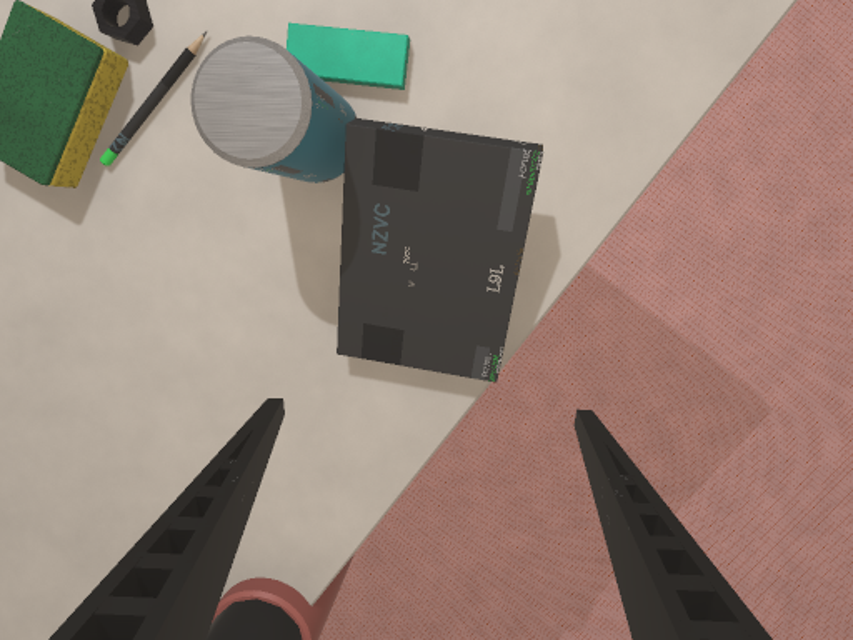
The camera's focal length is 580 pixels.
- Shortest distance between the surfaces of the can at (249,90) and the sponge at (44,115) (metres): 0.117
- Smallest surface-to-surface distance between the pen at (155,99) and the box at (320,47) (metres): 0.062
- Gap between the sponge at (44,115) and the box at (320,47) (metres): 0.122
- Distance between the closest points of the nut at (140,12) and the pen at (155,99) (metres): 0.030
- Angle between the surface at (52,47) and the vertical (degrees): 90
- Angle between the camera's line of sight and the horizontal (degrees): 79
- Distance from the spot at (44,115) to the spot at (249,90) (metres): 0.206
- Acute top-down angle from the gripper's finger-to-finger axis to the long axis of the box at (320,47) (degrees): 5
